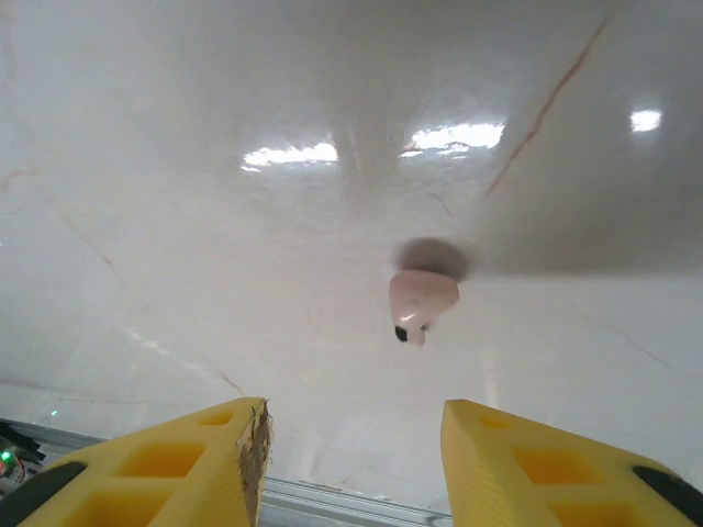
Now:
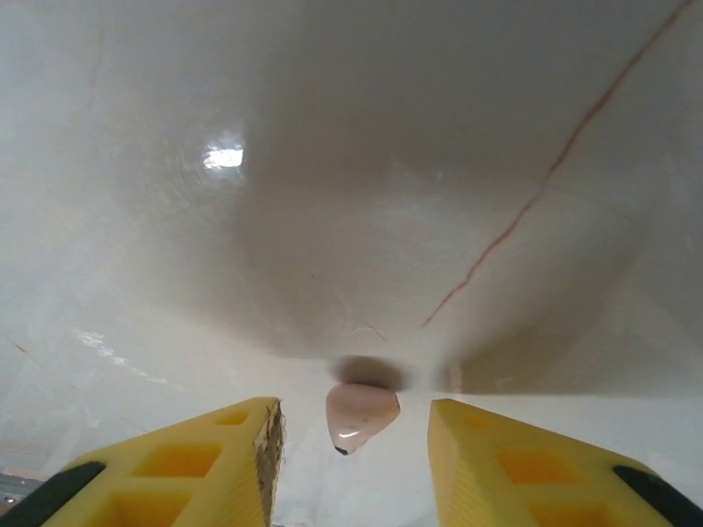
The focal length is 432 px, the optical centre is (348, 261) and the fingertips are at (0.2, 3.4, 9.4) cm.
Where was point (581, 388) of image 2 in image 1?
[638, 267]
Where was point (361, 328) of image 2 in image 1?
[428, 199]
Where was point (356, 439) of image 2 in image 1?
[416, 323]
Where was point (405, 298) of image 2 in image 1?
[473, 157]
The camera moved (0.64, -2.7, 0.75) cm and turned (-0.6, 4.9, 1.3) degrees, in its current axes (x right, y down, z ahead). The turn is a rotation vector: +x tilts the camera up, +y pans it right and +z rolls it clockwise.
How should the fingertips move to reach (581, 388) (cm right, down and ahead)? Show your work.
In image 1: (638, 267)
Lens distortion: small
With the camera's turn undone = (638, 267) rotated by (0.6, -4.9, -1.3) degrees = (587, 256)
Disparity in y = 256 - 388 = -132 px
Pixels from centre = 256 - 261 = -5 px
Depth = (focal length * move down - pixels from centre * move ahead) / disparity = (432 * (-2.7) - (-5) * 0.75) / (-132) = (-1166.4 - (-3.75)) / (-132) = -1162.65 / (-132) = 8.8 cm
Right of the camera = (x - centre x) * depth / focal length = (581 - 348) * 8.8 / 432 = 4.7 cm
Down from the camera = (y - centre y) * depth / focal length = (388 - 261) * 8.8 / 432 = 2.6 cm
Offset = (right, down, depth) - fingertips = (4.7, 2.6, 8.8) - (0.2, 3.4, 9.4) = (4.5, -0.8, -0.6) cm
Would the fingertips close on that exact spot? maybe
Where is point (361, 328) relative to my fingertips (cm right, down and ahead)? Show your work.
In image 1: (428, 199)
Lens distortion: small
With the camera's turn undone = (428, 199) rotated by (0.6, -4.9, -1.3) degrees = (389, 194)
Disparity in y = 194 - 328 = -134 px
Pixels from centre = 194 - 261 = -67 px
Depth = (focal length * move down - pixels from centre * move ahead) / disparity = (432 * (-2.7) - (-67) * 0.75) / (-134) = (-1166.4 - (-50.25)) / (-134) = -1116.15 / (-134) = 8.3 cm
Right of the camera = (x - centre x) * depth / focal length = (361 - 348) * 8.3 / 432 = 0.2 cm
Down from the camera = (y - centre y) * depth / focal length = (328 - 261) * 8.3 / 432 = 1.3 cm
Offset = (right, down, depth) - fingertips = (0.2, 1.3, 8.3) - (0.2, 3.4, 9.4) = (0.0, -2.1, -1.1) cm
Would the fingertips close on that exact spot? no
